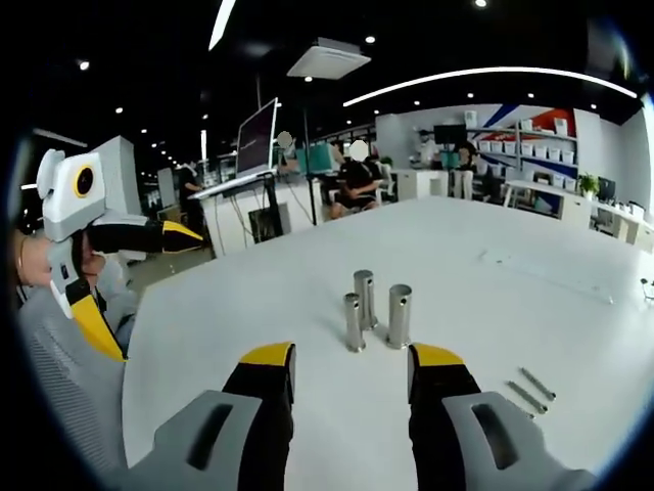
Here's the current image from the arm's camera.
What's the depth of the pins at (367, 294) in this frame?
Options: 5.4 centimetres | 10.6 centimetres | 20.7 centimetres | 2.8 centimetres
20.7 centimetres

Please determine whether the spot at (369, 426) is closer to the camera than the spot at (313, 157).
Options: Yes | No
Yes

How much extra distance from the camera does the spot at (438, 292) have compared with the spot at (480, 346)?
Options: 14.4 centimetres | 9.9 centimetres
9.9 centimetres

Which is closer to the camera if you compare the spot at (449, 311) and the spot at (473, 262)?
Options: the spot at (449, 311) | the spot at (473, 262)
the spot at (449, 311)

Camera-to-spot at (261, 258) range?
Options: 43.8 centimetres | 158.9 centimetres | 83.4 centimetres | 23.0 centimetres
43.8 centimetres

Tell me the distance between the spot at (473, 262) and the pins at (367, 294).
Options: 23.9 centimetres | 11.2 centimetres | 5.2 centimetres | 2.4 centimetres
23.9 centimetres

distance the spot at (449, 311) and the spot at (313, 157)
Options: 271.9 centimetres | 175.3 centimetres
175.3 centimetres

